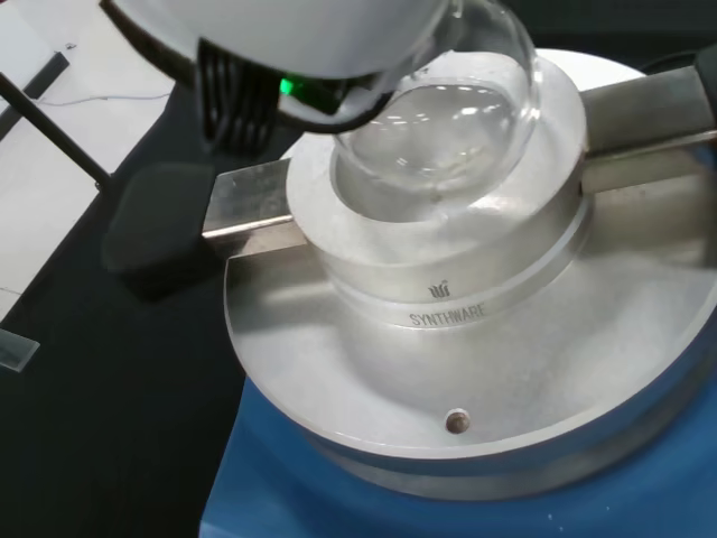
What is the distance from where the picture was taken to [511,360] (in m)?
0.162

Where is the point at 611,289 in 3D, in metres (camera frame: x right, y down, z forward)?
(0.059, 0.005, 0.163)

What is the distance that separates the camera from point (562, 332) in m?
0.162

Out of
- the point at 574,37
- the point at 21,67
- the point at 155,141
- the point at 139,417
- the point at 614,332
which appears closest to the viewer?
the point at 614,332

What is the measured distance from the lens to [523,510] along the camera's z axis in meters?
0.174

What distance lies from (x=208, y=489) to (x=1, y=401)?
0.140m

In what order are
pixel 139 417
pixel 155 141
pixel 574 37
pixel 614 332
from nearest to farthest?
1. pixel 614 332
2. pixel 139 417
3. pixel 574 37
4. pixel 155 141

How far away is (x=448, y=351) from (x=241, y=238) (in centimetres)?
6.6

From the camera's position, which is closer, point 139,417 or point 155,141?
point 139,417

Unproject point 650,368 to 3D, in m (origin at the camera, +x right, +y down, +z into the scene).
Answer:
(0.063, 0.021, 0.150)

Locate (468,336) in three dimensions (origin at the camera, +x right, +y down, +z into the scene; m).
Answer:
(0.027, 0.017, 0.170)

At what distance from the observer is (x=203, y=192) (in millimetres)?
202

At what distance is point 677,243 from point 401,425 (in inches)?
3.10

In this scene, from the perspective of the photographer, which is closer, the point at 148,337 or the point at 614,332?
the point at 614,332

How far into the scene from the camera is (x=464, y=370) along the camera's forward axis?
16.5 centimetres

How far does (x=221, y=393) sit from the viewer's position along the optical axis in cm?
30.6

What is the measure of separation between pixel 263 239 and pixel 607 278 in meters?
0.091

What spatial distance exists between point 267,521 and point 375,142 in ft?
0.356

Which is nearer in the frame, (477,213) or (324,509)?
(477,213)

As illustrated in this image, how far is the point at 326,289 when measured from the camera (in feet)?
0.641

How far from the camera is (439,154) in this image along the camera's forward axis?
17.1 cm

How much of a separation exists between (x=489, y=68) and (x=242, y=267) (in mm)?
93

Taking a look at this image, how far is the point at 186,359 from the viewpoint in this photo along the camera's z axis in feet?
1.067
